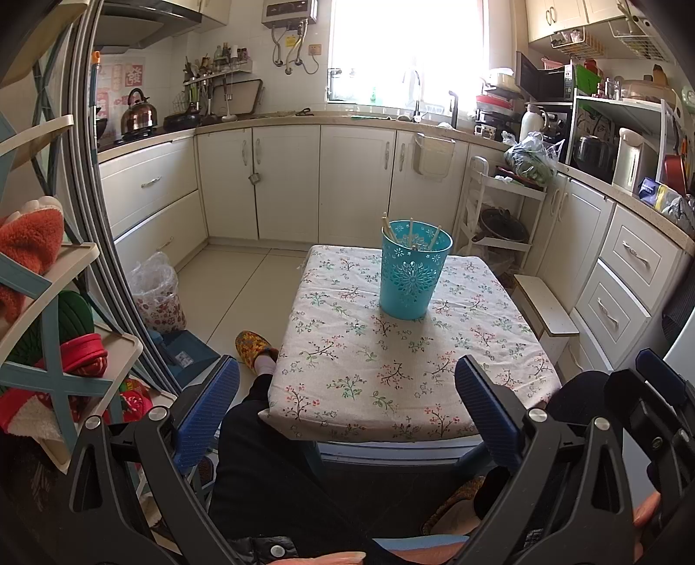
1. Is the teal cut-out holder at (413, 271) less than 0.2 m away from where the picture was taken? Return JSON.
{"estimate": false}
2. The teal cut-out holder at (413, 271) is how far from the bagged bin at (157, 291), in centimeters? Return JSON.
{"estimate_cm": 88.4}
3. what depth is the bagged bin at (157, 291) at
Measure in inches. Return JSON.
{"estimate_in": 31.6}
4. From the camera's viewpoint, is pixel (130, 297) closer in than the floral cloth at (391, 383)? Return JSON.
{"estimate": false}
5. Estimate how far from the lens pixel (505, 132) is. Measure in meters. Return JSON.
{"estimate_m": 1.118}
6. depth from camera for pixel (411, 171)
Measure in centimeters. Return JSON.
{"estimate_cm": 121.1}
